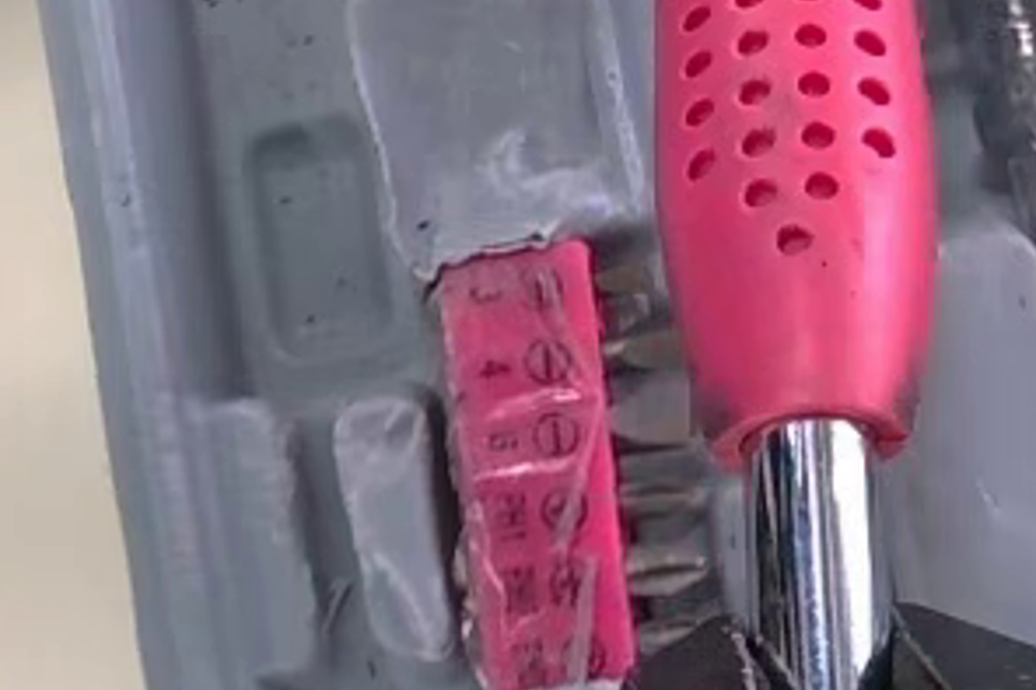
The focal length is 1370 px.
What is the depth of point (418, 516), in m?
0.146
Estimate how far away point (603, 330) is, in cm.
14.5
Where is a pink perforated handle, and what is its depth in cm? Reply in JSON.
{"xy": [792, 106], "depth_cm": 10.0}
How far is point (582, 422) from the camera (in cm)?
14.3
